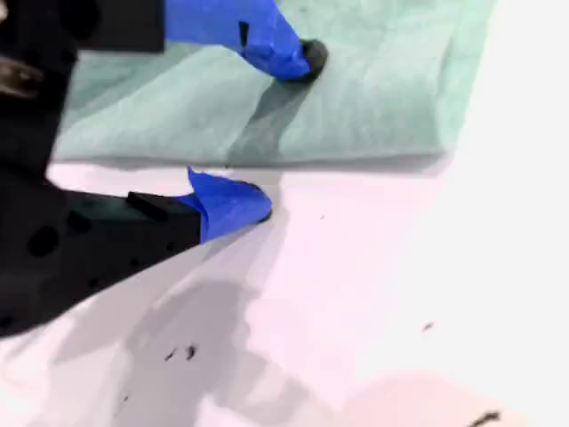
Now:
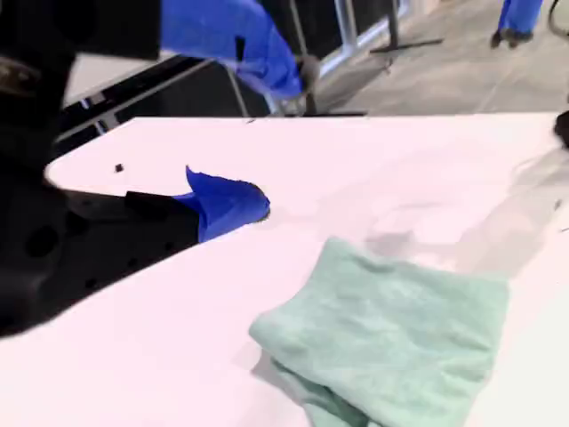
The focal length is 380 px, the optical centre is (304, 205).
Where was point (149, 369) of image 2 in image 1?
out of view
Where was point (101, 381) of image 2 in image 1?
out of view
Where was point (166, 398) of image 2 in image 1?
out of view
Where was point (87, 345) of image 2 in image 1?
out of view
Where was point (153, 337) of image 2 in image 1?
out of view
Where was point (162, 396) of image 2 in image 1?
out of view
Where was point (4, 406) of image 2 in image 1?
out of view
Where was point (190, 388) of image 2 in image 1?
out of view
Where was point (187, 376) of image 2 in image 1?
out of view
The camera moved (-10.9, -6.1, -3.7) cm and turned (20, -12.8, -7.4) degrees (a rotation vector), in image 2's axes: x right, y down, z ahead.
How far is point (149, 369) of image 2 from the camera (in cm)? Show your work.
Same point in image 1: out of view, so can't triangulate
Depth: about 30.5 cm
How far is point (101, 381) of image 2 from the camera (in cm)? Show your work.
Same point in image 1: out of view, so can't triangulate
Depth: about 31.5 cm
